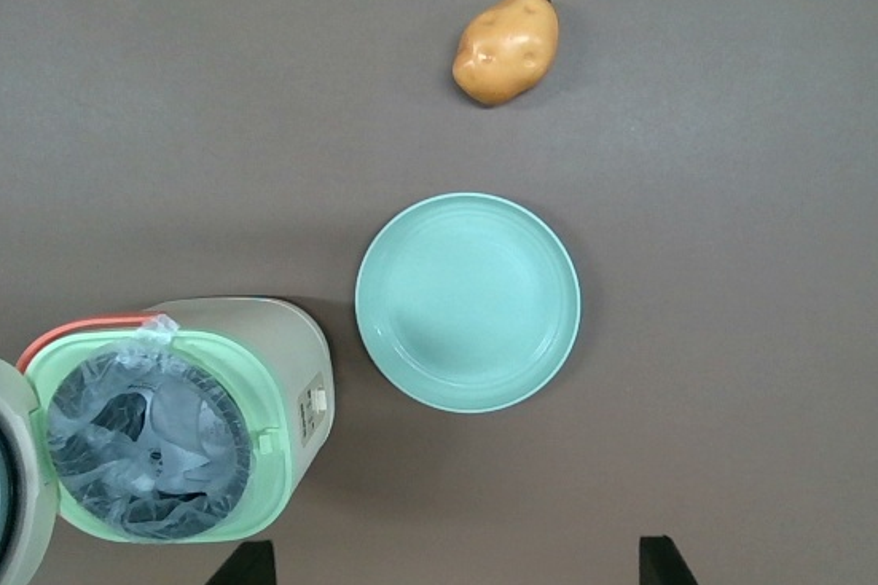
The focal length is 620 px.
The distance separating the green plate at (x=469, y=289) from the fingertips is 41.3 centimeters.
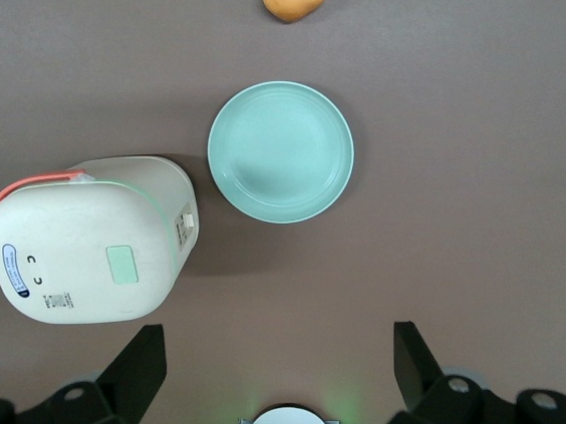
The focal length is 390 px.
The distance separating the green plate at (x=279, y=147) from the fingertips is 40.5 centimeters.
